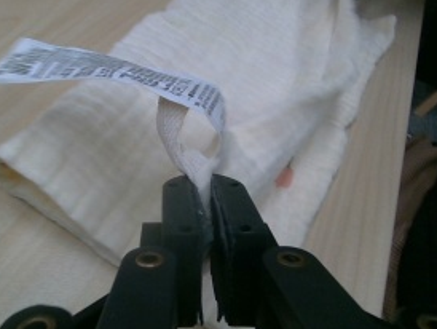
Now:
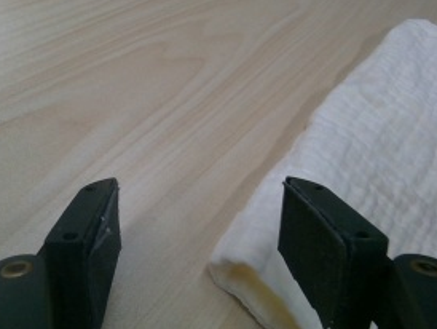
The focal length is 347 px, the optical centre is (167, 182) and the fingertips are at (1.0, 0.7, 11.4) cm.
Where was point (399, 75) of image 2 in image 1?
[207, 0]
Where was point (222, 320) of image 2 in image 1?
[12, 220]
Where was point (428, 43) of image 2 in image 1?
out of view
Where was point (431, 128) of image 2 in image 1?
[235, 38]
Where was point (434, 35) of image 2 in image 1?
out of view
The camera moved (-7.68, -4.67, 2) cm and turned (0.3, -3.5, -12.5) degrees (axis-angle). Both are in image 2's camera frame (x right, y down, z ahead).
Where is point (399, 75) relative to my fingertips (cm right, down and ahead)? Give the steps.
Same point in image 1: (207, 0)
Lens distortion: small
With the camera's turn undone = (207, 0) rotated by (-0.3, 3.5, 12.5) degrees = (267, 15)
Disparity in x = 267 − 399 = -132 px
Pixels from centre = 267 − 167 = 100 px
Depth = (focal length × move right − pixels from centre × move ahead) ÷ disparity = (347 × (-7.68) − 100 × 2) ÷ (-132) = (-2664.96 − 200) ÷ (-132) = -2864.96 ÷ (-132) = 21.7 cm
Right of the camera = (x − centre x) × depth ÷ focal length = (399 − 167) × 21.7 ÷ 347 = 14.5 cm
Down from the camera = (y − centre y) × depth ÷ focal length = (75 − 182) × 21.7 ÷ 347 = -6.7 cm
Offset = (right, down, depth) − fingertips = (14.5, -6.7, 21.7) − (1.0, 0.7, 11.4) = (13.5, -7.4, 10.3) cm
Between the fingers? no
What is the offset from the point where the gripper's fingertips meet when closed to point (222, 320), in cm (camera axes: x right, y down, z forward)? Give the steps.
Same point in image 1: (12, 220)
Lens distortion: small
With the camera's turn undone = (12, 220) rotated by (-0.3, 3.5, 12.5) degrees = (32, 190)
Disparity in x = 32 − 222 = -190 px
Pixels from centre = 32 − 167 = -135 px
Depth = (focal length × move right − pixels from centre × move ahead) ÷ disparity = (347 × (-7.68) − (-135) × 2) ÷ (-190) = (-2664.96 − (-270)) ÷ (-190) = -2394.96 ÷ (-190) = 12.6 cm
Right of the camera = (x − centre x) × depth ÷ focal length = (222 − 167) × 12.6 ÷ 347 = 2.0 cm
Down from the camera = (y − centre y) × depth ÷ focal length = (320 − 182) × 12.6 ÷ 347 = 5.0 cm
Offset = (right, down, depth) − fingertips = (2.0, 5.0, 12.6) − (1.0, 0.7, 11.4) = (1.0, 4.3, 1.2) cm
Between the fingers? no
